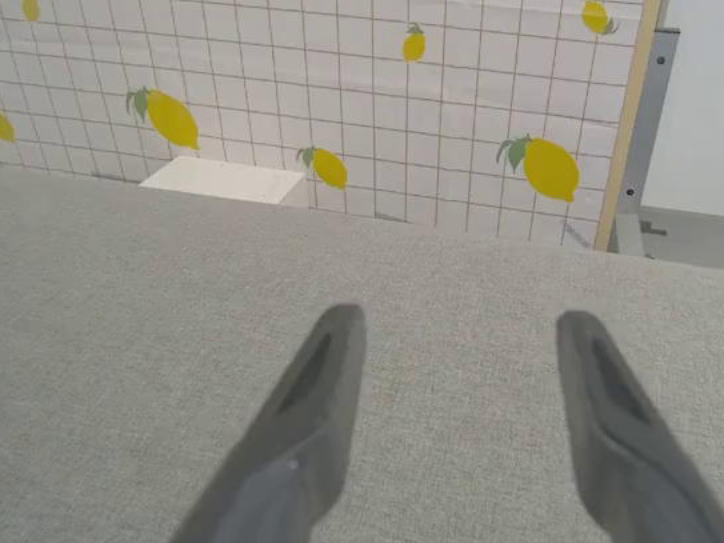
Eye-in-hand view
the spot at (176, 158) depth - 111.7cm
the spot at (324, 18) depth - 91.0cm
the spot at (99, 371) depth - 33.5cm
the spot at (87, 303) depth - 38.2cm
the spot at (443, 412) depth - 30.6cm
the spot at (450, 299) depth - 38.7cm
